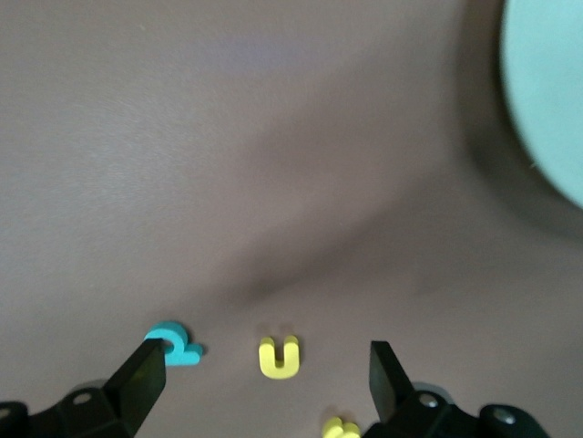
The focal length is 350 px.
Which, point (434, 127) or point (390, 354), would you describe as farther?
point (434, 127)

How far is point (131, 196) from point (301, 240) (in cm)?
9.5

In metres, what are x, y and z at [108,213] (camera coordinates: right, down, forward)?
(-0.101, -0.004, 0.191)

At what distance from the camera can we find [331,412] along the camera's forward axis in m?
0.225

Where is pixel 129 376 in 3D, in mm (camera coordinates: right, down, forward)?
(-56, 53, 119)

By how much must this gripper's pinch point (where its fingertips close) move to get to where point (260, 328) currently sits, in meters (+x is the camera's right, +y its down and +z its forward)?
(-0.009, 0.005, 0.046)

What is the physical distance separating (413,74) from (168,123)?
0.128 metres

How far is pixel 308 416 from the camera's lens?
0.225 metres

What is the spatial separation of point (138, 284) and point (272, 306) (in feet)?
0.257

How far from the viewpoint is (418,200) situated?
19.3cm

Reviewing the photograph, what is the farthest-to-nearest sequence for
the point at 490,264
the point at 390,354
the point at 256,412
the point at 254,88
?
the point at 256,412 > the point at 490,264 > the point at 254,88 > the point at 390,354

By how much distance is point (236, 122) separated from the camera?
0.182m

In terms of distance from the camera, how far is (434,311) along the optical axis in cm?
20.9

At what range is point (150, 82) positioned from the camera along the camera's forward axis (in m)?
0.176

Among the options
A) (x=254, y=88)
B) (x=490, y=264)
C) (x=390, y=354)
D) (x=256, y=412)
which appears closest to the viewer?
(x=390, y=354)

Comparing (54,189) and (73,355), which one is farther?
(73,355)

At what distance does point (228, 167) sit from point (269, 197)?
27 mm

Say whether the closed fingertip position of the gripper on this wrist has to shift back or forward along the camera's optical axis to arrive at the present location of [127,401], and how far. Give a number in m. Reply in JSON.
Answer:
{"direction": "back", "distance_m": 0.048}

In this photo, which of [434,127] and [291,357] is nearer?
[434,127]

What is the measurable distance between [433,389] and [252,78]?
214mm

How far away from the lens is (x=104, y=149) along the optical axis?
0.602 feet

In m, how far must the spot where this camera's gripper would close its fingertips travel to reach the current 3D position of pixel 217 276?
0.057

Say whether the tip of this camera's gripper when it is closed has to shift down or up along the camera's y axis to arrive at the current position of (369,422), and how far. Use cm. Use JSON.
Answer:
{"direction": "down", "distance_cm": 7.2}

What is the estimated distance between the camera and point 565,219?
0.645 ft

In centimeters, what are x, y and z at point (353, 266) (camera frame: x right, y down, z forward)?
(3.4, 2.7, 20.2)

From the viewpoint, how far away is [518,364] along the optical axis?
0.720 ft

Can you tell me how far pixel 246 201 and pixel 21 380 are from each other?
0.179 metres
